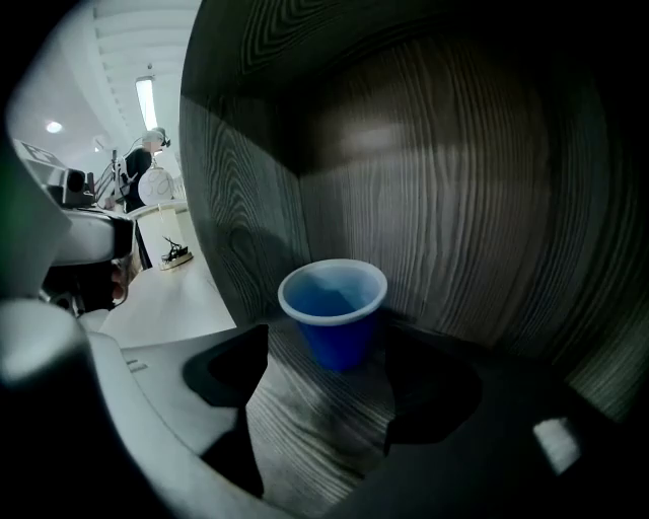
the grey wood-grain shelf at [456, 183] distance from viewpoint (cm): 8
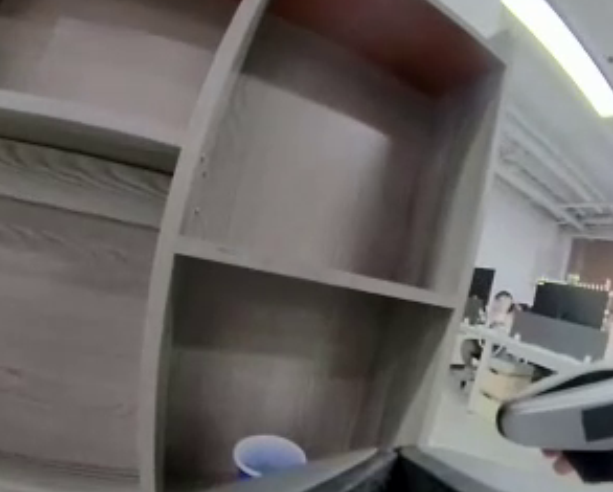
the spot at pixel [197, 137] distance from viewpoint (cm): 21
